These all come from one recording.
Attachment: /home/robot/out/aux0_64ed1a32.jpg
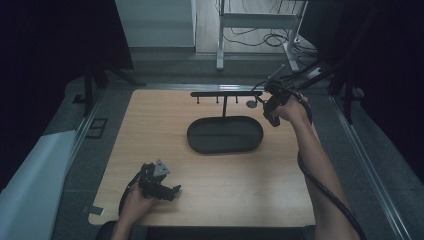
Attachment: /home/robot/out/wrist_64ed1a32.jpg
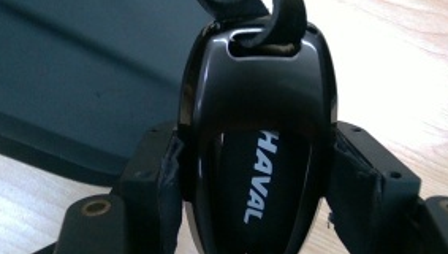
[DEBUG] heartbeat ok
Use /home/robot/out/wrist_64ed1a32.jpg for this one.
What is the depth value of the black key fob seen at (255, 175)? around 0.10 meters
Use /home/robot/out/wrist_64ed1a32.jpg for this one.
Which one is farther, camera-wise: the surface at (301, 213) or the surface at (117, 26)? the surface at (117, 26)
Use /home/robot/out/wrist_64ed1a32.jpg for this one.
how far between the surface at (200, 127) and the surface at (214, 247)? around 0.04 meters
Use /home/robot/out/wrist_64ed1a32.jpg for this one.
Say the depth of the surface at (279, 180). around 0.10 meters
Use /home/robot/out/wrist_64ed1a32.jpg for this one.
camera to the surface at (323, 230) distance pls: around 0.24 meters
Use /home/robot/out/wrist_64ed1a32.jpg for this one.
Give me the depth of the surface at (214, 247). around 0.10 meters
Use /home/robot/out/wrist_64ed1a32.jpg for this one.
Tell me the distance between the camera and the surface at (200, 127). around 0.09 meters
